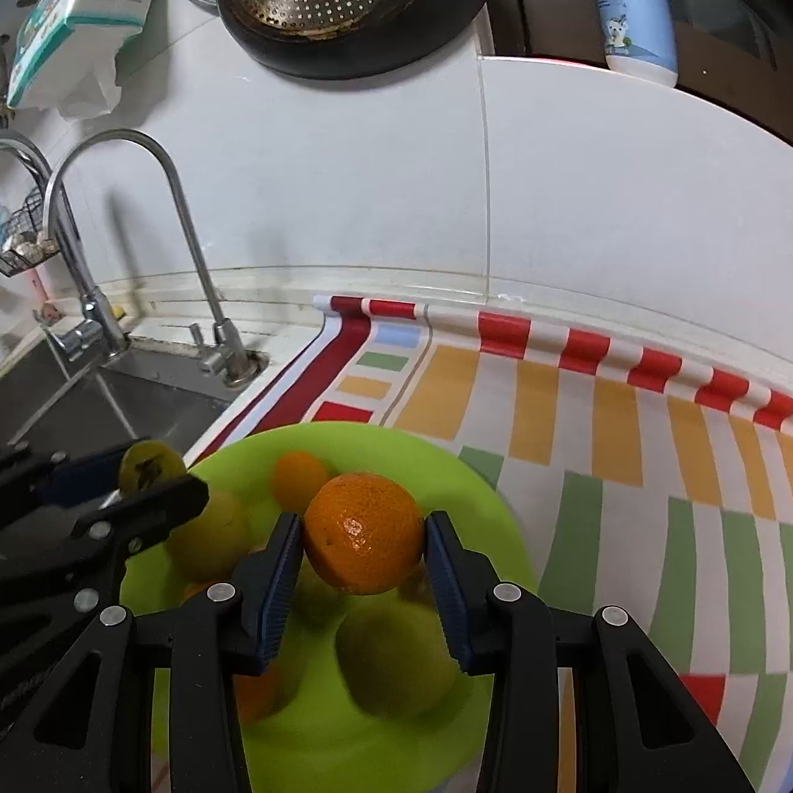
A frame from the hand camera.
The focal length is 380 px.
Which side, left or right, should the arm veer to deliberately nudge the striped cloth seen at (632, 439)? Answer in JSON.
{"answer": "right"}
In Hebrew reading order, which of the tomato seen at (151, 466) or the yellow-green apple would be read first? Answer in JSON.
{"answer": "the yellow-green apple"}
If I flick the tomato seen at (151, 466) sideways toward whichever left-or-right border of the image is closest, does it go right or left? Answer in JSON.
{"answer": "left"}
